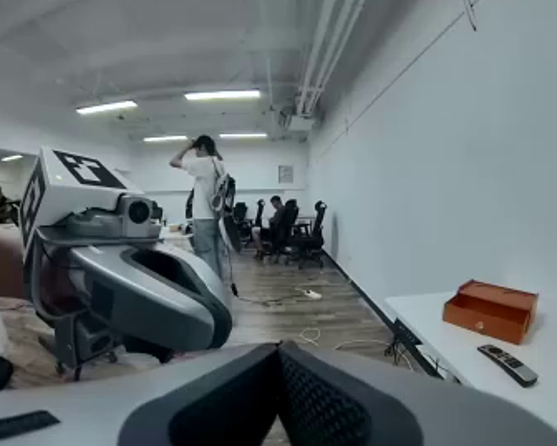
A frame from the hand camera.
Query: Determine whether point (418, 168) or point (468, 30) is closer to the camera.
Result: point (468, 30)
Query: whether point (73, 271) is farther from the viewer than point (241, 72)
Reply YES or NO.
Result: NO
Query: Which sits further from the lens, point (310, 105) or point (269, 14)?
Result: point (310, 105)
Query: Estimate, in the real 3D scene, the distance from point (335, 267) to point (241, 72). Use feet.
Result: 11.9 feet
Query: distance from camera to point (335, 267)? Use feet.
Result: 13.3 feet
